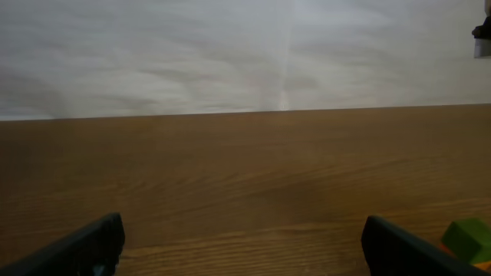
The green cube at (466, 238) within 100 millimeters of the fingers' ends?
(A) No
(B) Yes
(A) No
